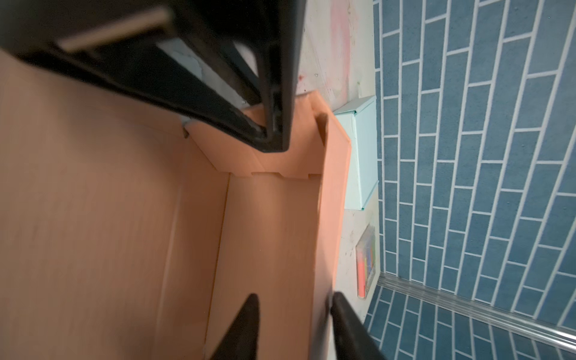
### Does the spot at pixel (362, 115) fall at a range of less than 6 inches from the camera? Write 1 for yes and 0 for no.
0

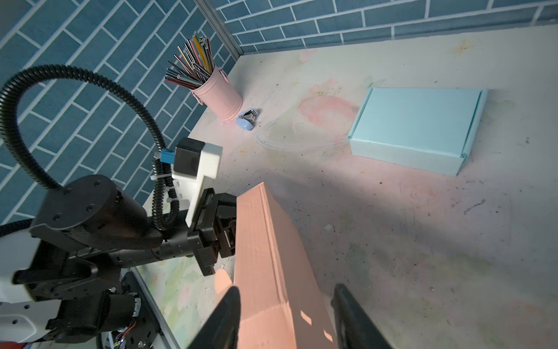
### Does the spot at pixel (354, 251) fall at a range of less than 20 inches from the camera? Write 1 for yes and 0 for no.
1

